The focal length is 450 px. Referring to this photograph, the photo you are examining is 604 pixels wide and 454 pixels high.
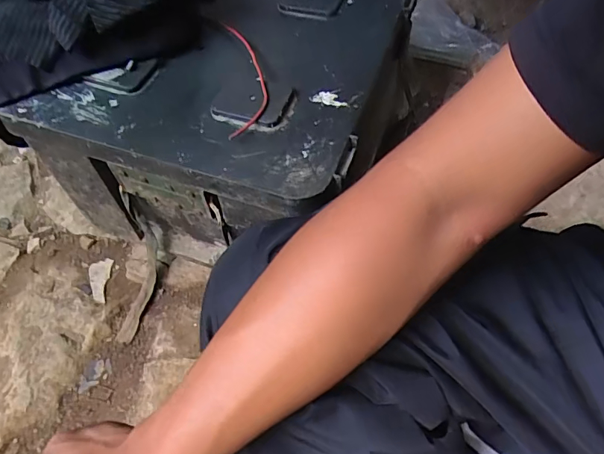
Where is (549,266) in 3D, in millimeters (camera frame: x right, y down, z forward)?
(199, 31, 365)

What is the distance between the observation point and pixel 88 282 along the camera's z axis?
599 mm

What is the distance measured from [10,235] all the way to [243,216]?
39.5 centimetres

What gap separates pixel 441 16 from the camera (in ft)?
2.81

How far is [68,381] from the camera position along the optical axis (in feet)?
1.72

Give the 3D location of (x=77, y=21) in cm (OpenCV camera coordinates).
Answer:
(-20.8, -19.0, 42.1)

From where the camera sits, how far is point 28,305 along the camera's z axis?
0.57 metres

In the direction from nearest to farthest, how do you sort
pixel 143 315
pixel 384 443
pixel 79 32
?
pixel 384 443 < pixel 79 32 < pixel 143 315

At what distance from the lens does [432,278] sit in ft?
0.88

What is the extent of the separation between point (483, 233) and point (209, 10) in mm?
392

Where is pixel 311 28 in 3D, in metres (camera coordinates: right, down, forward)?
(0.010, -0.218, 0.499)

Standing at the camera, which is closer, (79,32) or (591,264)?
(591,264)

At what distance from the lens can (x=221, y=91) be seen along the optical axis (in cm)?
44.2

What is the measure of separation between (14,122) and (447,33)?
2.309 ft

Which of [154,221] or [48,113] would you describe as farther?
[154,221]

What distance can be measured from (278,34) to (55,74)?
0.759 feet

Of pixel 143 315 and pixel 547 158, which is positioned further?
pixel 143 315

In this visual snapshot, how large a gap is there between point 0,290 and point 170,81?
0.36 metres

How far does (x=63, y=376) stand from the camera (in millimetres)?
525

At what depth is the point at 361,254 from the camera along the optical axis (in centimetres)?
25.8

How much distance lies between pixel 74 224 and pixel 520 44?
1.977 feet

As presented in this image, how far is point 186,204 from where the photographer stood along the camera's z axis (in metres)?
0.48

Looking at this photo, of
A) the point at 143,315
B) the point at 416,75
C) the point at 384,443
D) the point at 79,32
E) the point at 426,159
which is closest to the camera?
the point at 426,159
